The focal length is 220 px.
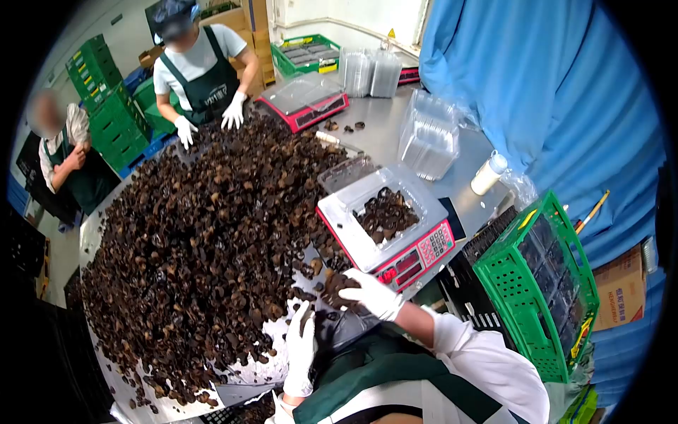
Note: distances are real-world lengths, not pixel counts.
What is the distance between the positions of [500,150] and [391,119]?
626 millimetres

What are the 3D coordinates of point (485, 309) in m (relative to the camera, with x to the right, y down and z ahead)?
(0.515, 0.327, 0.591)

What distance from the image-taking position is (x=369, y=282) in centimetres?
40.0

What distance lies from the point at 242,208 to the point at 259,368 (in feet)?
1.464

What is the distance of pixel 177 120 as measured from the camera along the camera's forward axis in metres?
0.717

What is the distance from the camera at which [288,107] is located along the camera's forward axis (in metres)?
0.734

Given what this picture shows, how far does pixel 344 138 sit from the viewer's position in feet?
2.714

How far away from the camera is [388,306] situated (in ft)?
1.218

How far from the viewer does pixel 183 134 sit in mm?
740

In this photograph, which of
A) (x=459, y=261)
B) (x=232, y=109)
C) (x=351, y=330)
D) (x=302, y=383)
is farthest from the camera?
(x=232, y=109)

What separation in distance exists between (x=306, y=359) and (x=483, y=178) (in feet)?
2.605

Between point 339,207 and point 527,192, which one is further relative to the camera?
point 527,192

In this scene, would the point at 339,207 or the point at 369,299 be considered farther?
the point at 339,207

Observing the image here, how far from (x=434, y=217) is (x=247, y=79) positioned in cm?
97.0

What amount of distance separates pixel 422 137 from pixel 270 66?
2534 millimetres

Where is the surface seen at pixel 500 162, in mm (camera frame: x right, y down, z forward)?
(552, -187, 583)

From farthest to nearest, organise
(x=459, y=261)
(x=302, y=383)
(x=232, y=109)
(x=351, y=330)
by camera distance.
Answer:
(x=232, y=109)
(x=459, y=261)
(x=351, y=330)
(x=302, y=383)

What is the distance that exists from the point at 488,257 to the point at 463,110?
31.23 inches

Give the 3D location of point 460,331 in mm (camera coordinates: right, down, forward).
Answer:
(231, 220, 328)

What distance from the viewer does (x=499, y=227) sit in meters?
0.686

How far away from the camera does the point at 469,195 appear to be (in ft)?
2.366

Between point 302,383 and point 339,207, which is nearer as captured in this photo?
point 302,383

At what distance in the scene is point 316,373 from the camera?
18.39 inches
